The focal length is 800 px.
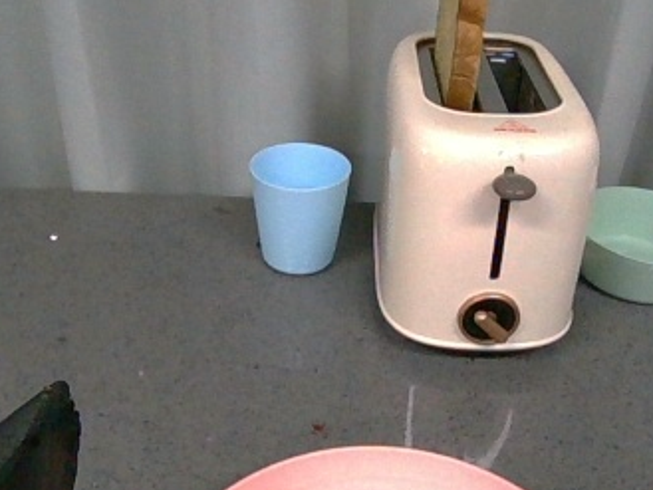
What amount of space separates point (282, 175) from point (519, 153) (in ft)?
0.795

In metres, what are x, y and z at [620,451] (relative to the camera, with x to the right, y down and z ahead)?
(0.179, 0.126, 0.480)

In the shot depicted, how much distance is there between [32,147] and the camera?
2.444 feet

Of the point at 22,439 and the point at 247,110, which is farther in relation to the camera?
the point at 247,110

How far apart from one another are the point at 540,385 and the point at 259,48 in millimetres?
348

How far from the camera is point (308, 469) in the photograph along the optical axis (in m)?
0.433

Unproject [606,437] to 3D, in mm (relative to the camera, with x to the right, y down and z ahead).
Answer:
(174, 119, 489)

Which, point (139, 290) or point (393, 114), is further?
point (139, 290)

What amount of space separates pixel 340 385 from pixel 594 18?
37.2cm

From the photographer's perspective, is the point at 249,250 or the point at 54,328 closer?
the point at 54,328

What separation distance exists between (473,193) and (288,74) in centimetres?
26.2

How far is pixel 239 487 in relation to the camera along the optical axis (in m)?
0.417

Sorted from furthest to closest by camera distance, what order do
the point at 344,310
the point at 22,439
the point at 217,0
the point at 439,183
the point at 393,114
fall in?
the point at 217,0 > the point at 344,310 > the point at 393,114 > the point at 439,183 > the point at 22,439

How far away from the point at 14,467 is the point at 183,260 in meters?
0.568

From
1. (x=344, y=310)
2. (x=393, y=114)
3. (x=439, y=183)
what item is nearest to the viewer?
(x=439, y=183)

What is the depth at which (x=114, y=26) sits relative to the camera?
2.176ft

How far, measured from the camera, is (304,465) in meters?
0.432

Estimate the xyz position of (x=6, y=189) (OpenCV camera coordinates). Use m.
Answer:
(-0.298, -0.052, 0.740)

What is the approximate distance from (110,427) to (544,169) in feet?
0.993

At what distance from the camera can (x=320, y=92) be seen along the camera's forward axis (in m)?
0.701

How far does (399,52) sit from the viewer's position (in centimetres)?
59.9

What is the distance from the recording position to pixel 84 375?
0.521 meters

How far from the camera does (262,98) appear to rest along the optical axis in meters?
0.679
